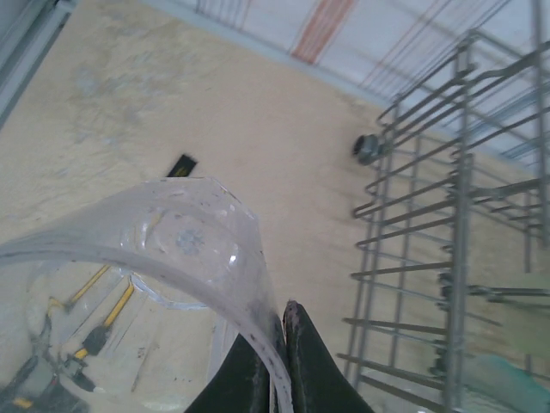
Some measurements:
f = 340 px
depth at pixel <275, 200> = 0.344 metres
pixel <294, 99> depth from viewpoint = 0.386 metres
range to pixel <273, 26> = 0.392 metres
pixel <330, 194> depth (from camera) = 0.366 metres
